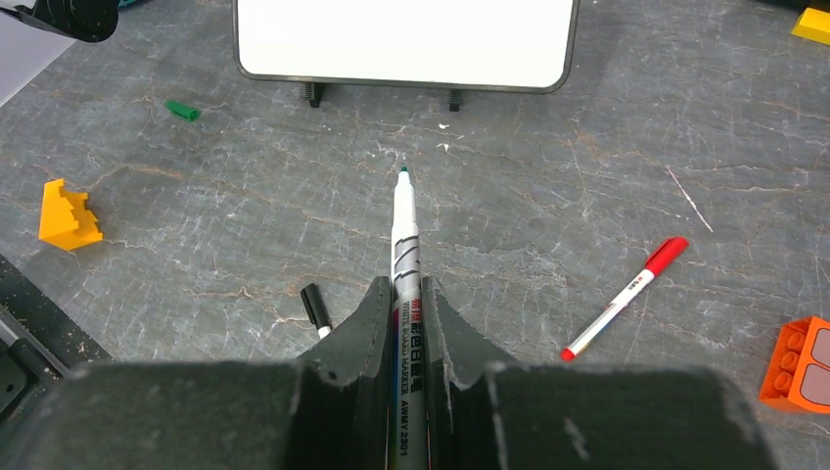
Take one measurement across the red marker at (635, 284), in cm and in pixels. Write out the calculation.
Actual span ≈ 14.0 cm
Edges: (562, 358), (682, 238)
Apparent span = √((682 − 562)² + (358 − 238)²) = 170 px
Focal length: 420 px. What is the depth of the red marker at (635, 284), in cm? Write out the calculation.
Depth = focal length × actual span ÷ apparent span = 420 × 14.0 ÷ 170 = 34.6 cm
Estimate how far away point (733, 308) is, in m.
0.325
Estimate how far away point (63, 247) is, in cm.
41.6
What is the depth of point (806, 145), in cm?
37.0
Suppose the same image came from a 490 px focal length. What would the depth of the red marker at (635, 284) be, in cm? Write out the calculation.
Depth = focal length × actual span ÷ apparent span = 490 × 14.0 ÷ 170 = 40.4 cm
